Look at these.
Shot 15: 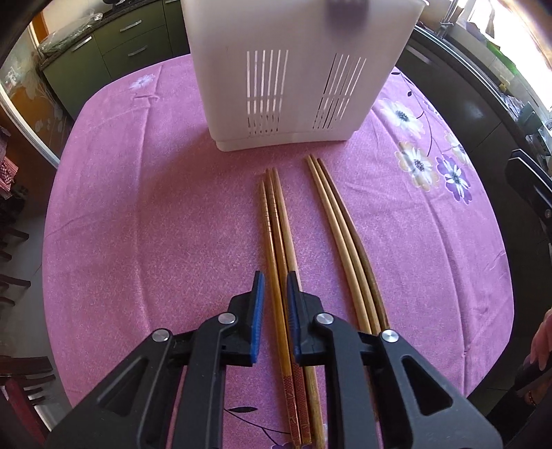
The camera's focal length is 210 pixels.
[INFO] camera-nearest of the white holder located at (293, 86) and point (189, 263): The white holder located at (293, 86)
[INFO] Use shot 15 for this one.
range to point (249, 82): 4.3 in
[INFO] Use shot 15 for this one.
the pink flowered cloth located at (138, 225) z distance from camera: 5.9 in
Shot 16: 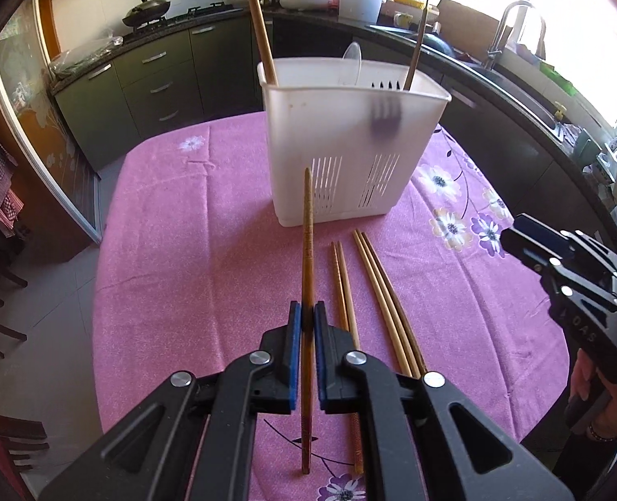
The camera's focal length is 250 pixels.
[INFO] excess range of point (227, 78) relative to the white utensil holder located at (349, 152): 45.5 in
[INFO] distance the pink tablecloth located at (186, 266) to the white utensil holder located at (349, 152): 7.5 in
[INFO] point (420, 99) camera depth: 5.7 in
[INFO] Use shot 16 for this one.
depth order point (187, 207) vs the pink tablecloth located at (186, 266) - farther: Point (187, 207)
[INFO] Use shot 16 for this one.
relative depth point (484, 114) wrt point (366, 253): 9.7 in
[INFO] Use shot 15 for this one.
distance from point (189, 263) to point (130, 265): 2.1 in
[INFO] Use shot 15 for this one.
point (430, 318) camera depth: 5.4 in
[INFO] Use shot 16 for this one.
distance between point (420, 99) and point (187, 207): 10.5 in
